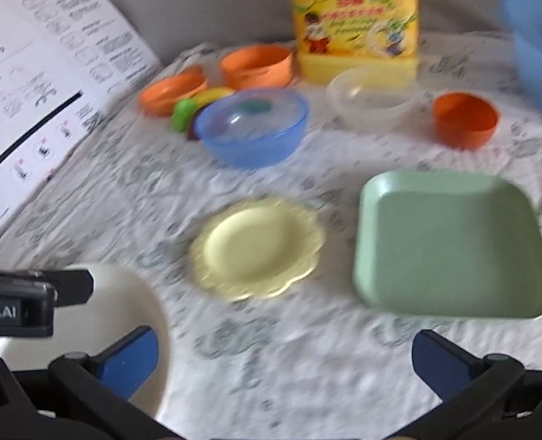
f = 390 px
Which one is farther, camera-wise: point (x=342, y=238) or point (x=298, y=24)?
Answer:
point (x=298, y=24)
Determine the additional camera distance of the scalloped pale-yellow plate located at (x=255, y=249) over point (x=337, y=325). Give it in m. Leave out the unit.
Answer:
0.057
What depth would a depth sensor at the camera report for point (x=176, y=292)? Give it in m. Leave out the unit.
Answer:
0.281
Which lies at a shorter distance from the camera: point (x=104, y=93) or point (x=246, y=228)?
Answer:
point (x=246, y=228)
